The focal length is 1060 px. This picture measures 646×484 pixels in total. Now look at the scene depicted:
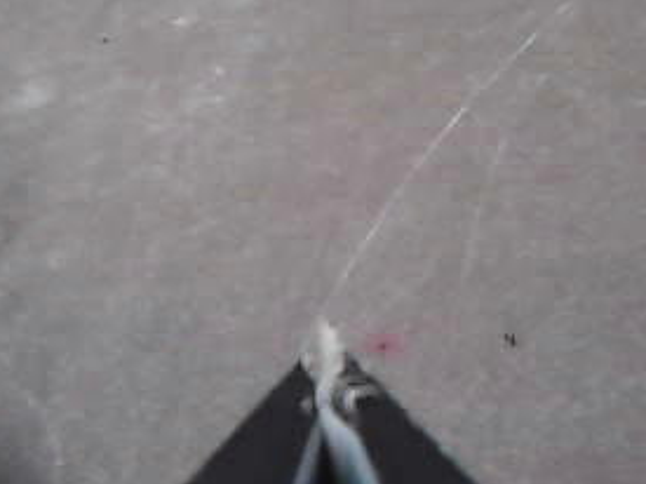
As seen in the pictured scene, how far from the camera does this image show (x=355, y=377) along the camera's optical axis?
0.12 meters

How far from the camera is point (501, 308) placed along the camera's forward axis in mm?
319

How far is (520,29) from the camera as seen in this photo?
1.513 ft

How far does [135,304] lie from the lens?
349 millimetres

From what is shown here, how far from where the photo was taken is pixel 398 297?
332 mm

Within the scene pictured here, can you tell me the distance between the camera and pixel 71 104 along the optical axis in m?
0.47

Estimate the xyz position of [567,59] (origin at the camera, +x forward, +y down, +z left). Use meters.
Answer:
(0.432, -0.075, -0.101)

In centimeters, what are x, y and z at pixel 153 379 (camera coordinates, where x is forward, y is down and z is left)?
(32.0, 4.1, 5.1)

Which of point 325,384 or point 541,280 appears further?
point 541,280

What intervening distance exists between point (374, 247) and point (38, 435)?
0.397 feet

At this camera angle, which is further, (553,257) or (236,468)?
(553,257)

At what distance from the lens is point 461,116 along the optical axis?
0.41 metres

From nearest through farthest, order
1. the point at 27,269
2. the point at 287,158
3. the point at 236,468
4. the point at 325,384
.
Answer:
1. the point at 236,468
2. the point at 325,384
3. the point at 27,269
4. the point at 287,158

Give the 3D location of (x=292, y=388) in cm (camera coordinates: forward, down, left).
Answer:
(11.9, 1.6, 0.3)

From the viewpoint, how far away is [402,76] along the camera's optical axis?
442 mm

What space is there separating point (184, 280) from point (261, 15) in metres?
0.20

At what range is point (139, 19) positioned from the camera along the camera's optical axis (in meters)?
0.53

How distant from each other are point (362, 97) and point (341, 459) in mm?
336

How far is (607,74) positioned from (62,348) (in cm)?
23.4

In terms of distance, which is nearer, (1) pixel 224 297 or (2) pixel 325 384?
(2) pixel 325 384

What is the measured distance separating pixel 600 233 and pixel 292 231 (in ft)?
0.34

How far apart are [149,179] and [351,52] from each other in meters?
0.12

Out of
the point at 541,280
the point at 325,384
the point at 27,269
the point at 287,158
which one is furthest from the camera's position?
the point at 287,158
